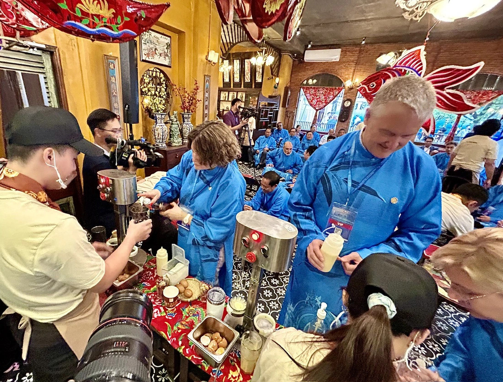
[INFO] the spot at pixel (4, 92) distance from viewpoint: 189.4 cm.
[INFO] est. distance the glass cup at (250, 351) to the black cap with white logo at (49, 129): 85.0 cm.
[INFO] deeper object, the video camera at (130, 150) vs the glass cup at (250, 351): The video camera.
